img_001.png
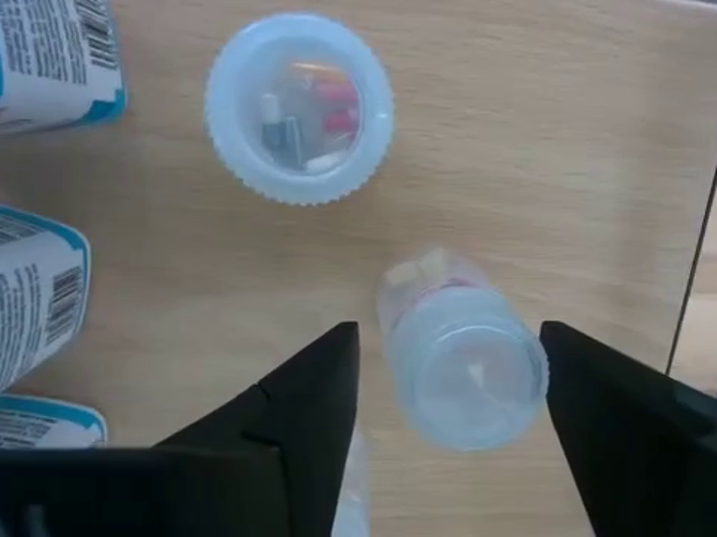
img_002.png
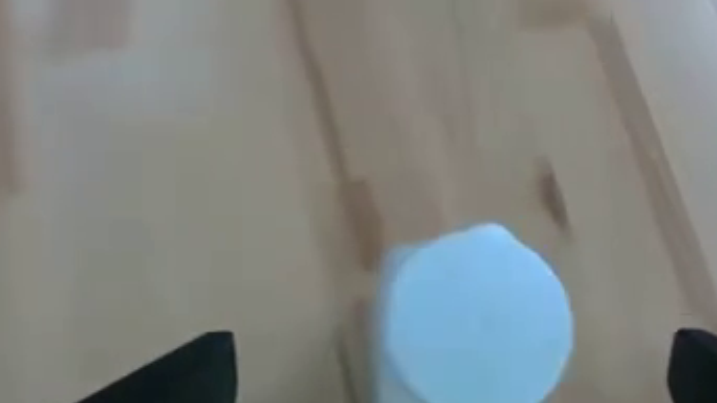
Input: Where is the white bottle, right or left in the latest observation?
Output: right
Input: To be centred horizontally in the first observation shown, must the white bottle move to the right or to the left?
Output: right
